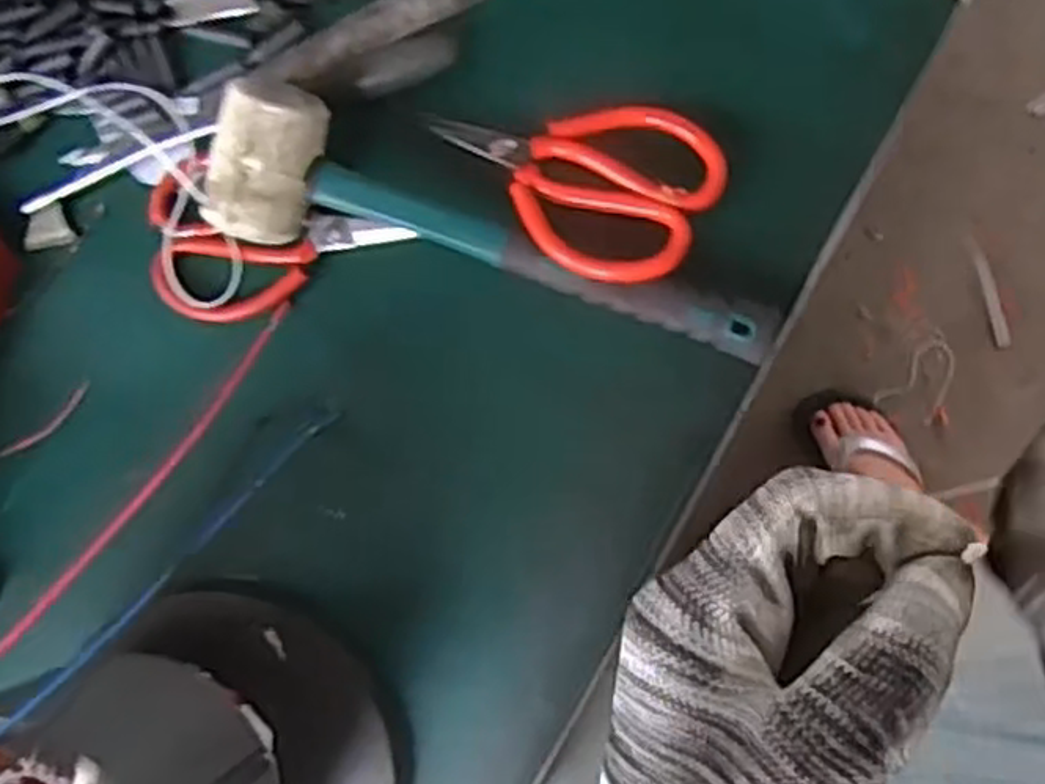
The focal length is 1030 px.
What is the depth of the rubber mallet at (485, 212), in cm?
50.5
